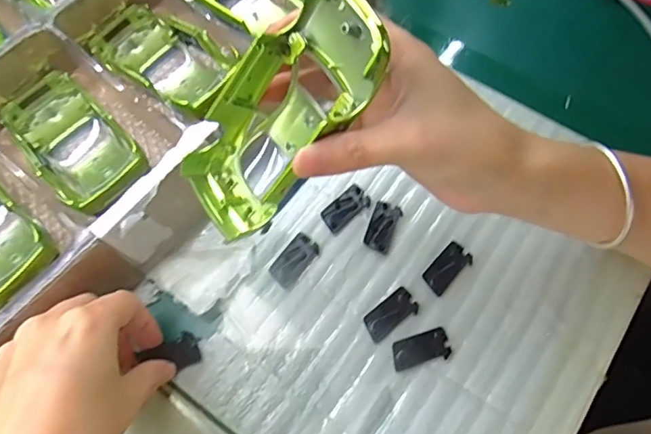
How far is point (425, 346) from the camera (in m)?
0.29
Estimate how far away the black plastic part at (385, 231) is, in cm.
32.4
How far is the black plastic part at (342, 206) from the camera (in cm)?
33.1
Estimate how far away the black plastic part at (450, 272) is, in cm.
31.3
